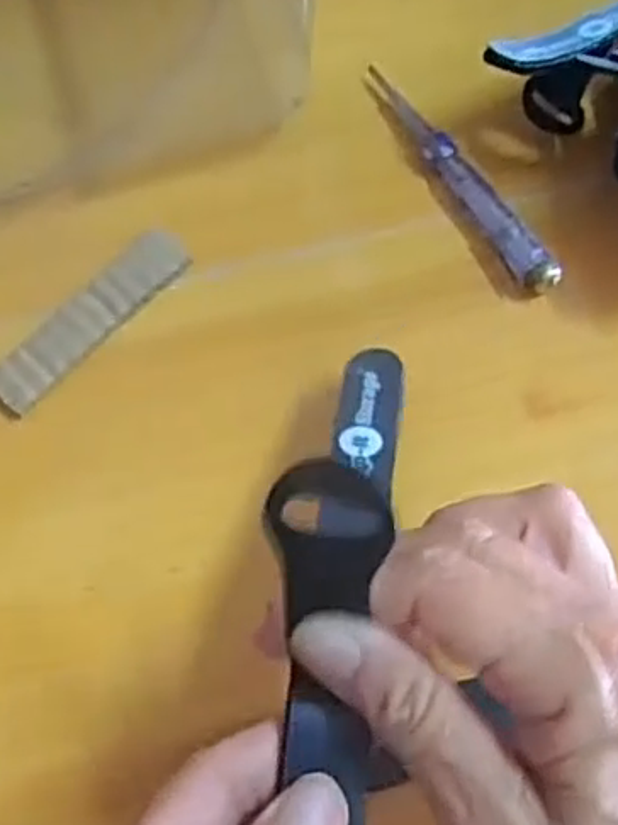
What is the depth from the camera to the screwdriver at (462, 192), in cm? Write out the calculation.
Edge pixels: (369, 65), (547, 287)
True span parallel to the image plane ~ 11.0 cm
Apparent span = sqrt((547 - 369)**2 + (287 - 65)**2) = 285 px
Focal length ~ 1010 px
Distance from the camera = focal length * true span / apparent span = 1010 * 11.0 / 285 = 39.0 cm
